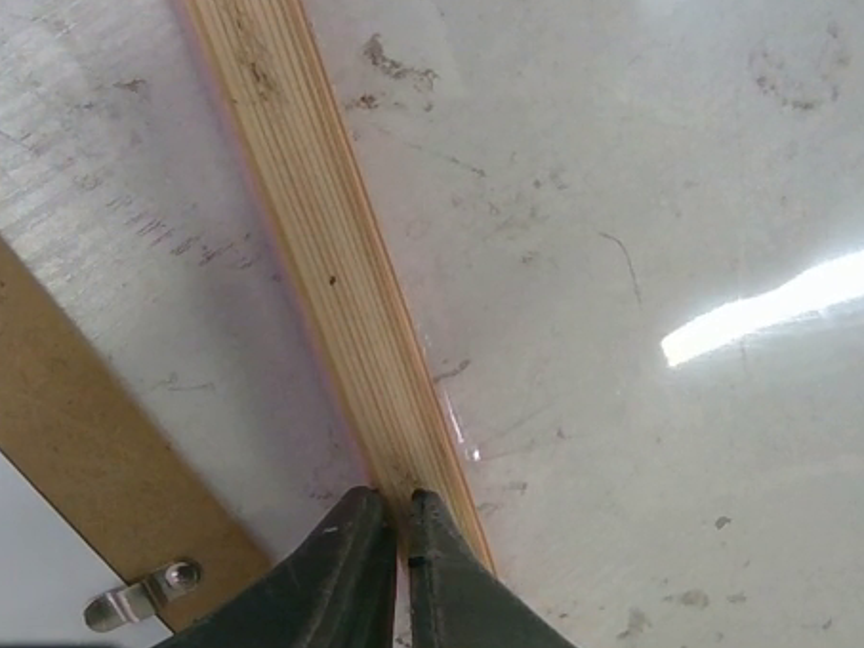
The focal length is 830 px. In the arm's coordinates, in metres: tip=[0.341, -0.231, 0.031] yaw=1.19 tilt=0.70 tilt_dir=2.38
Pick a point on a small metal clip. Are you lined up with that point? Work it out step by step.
Small metal clip: at (128, 603)
Where the gripper would land if lowered vertically: (370, 472)
Offset right in the picture ≈ -0.048 m
Offset up in the picture ≈ -0.022 m
Picture right, in the arm's axes = (cos(yaw), sin(yaw)) = (cos(1.19), sin(1.19)) = (0.372, 0.928)
Picture up, in the arm's axes = (-sin(yaw), cos(yaw)) = (-0.928, 0.372)
Move = offset right · picture right + offset up · picture up = -0.048 · (0.372, 0.928) + (-0.022) · (-0.928, 0.372) = (0.003, -0.053) m
Goal = tip + move = (0.341, -0.231) + (0.003, -0.053) = (0.344, -0.284) m
Distance to move = √(0.003² + (-0.053)²) = 0.053 m
Lined up (within 0.02 m)? 0.053 ≥ 0.02, so no
